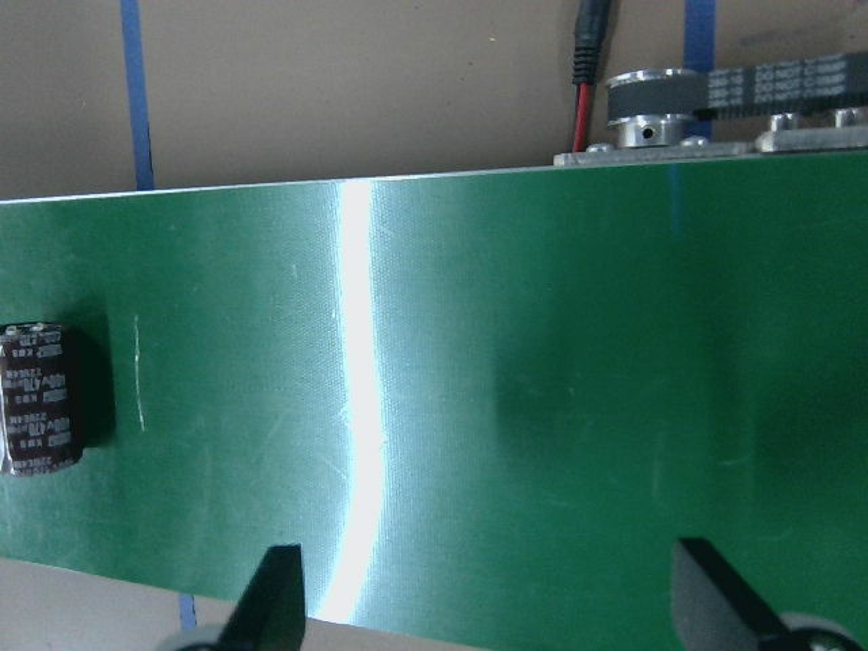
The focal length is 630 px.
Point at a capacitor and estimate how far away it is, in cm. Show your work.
Location: (41, 441)
Endpoints: (40, 323), (40, 474)
Size in pixels = 474 - 323 = 151 px
Physical size ≈ 5.4 cm
Distance = focal length × physical size / size in pixels = 630 × 5.4 / 151 = 22.5 cm
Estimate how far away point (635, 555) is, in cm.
18.6
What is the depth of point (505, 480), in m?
0.195
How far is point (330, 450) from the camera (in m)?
0.213
